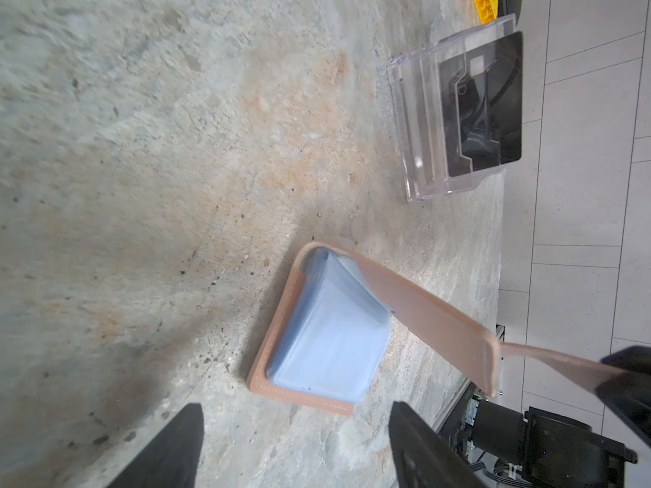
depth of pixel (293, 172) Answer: 14cm
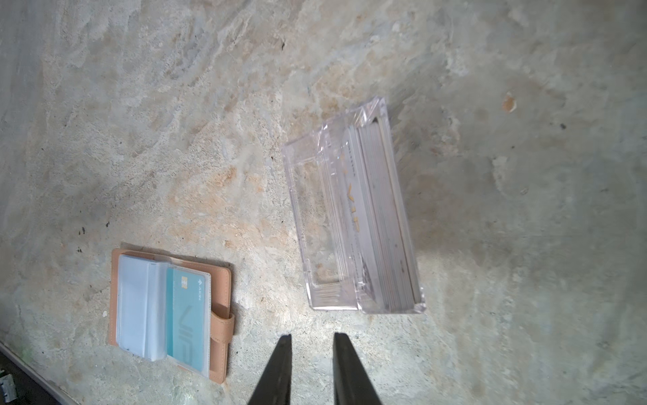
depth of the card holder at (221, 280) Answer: 22cm
